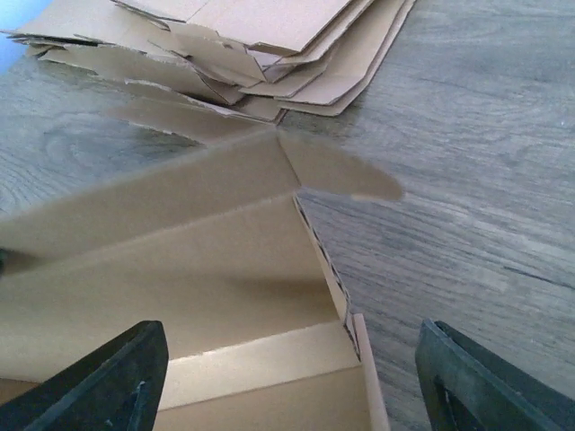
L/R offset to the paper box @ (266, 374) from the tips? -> Left by 0.014 metres
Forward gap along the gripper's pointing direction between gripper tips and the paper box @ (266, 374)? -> 0.078 metres
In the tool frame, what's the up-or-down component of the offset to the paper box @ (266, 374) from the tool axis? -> Down by 0.104 metres
